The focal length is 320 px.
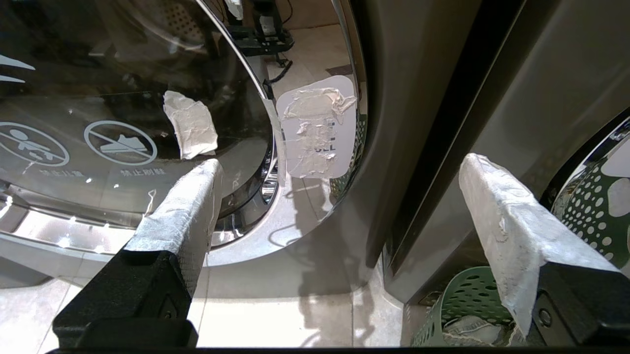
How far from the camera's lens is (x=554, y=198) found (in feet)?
1.028

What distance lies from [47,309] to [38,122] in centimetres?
72.4

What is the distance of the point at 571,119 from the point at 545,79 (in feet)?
0.151

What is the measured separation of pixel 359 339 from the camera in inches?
27.51

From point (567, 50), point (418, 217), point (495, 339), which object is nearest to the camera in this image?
point (567, 50)

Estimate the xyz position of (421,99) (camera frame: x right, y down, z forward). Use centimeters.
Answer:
(9.2, -6.6, 27.8)

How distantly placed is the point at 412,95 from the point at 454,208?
17.1 cm

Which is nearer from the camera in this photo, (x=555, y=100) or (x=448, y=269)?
(x=555, y=100)

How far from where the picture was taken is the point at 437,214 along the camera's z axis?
15.80 inches

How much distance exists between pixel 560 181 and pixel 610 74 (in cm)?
11.7

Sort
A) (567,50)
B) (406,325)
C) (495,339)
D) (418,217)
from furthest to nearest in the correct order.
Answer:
1. (406,325)
2. (495,339)
3. (418,217)
4. (567,50)

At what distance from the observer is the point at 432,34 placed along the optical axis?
225mm

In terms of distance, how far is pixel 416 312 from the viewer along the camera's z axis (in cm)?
73.1

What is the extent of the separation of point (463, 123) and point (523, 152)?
57 millimetres

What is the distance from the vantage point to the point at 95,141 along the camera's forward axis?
11.37 inches

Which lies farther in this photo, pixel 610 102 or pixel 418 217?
pixel 418 217

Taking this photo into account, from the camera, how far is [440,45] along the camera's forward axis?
0.234 meters

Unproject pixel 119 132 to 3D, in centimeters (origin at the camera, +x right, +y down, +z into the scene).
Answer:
(-17.2, -3.8, 27.9)

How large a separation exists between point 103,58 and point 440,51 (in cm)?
24.4

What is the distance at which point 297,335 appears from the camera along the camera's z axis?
71.0 centimetres

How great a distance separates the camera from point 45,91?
0.797 ft

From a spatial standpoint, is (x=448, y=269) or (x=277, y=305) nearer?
(x=448, y=269)

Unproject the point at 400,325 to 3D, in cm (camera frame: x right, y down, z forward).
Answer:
(19.3, 33.9, 71.9)
